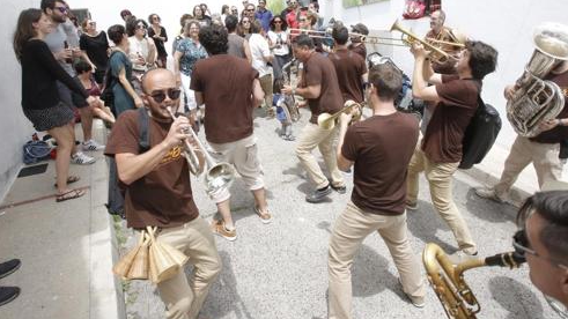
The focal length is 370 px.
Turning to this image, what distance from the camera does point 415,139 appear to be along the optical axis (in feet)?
8.07

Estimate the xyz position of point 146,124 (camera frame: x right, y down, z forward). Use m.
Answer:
(-0.79, -0.20, 2.15)

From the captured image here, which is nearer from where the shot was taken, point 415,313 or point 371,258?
point 415,313

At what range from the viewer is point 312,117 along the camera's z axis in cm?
451

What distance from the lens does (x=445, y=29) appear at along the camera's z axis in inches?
167

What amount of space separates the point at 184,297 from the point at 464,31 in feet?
20.4

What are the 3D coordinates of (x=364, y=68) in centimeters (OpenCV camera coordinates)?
(106, -118, 472)

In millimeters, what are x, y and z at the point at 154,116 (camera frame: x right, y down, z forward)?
(-770, -261, 2226)

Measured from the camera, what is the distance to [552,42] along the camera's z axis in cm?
283

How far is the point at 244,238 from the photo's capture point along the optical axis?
3.91 m

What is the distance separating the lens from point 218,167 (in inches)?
89.3

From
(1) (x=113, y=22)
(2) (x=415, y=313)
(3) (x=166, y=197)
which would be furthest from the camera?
(1) (x=113, y=22)

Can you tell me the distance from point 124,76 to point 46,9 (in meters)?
1.09

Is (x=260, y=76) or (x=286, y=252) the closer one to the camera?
(x=286, y=252)

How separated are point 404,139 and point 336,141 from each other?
2.85m

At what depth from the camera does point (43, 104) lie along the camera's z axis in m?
4.14

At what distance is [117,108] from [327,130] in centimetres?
290

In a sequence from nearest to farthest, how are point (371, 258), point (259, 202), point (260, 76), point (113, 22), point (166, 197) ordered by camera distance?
point (166, 197)
point (371, 258)
point (259, 202)
point (260, 76)
point (113, 22)

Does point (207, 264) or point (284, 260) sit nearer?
point (207, 264)

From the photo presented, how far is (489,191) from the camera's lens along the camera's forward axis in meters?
4.22

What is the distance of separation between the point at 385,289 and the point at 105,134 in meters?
6.02

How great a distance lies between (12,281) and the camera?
3124 mm

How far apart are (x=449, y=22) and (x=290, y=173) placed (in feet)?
13.6
